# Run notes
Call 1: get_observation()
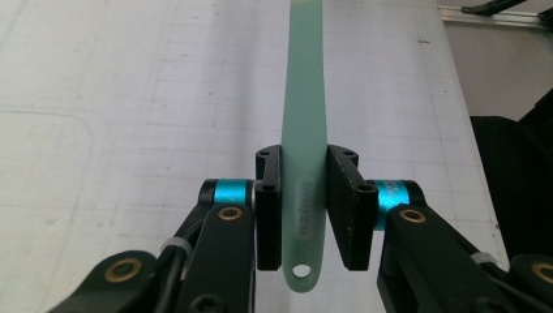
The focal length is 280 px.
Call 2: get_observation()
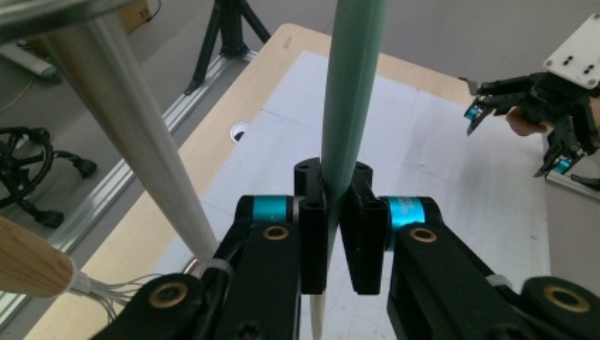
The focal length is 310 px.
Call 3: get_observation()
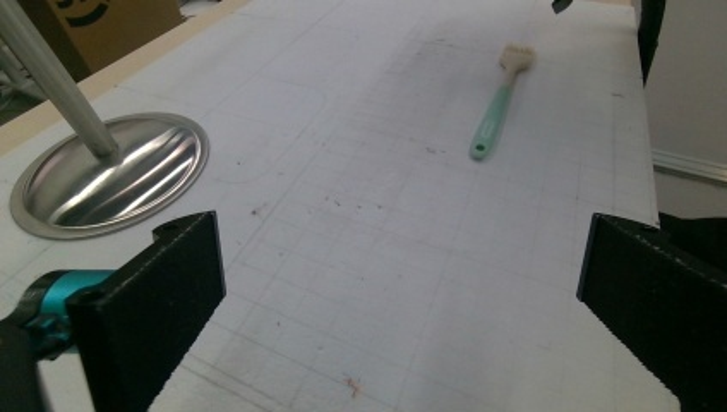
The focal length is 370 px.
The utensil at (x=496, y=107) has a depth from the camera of 13.4 in.
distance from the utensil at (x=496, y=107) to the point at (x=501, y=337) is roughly 8.6 in
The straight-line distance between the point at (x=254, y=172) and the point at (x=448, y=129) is 6.6 in.
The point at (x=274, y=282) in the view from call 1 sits 6.5 in from the camera.
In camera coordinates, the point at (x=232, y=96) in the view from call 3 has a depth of 14.5 in.
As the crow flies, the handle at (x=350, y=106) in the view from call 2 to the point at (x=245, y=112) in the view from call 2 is 20.1 in.
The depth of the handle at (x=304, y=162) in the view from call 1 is 4.4 in.
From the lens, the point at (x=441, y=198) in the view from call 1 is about 7.4 in away.
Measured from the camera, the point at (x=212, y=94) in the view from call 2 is 56.1 in away.
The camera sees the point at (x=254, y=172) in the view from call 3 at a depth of 11.6 in.
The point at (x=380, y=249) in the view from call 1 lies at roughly 7.0 in from the camera.
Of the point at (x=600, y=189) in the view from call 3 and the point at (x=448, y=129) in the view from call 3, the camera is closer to the point at (x=600, y=189) in the view from call 3.
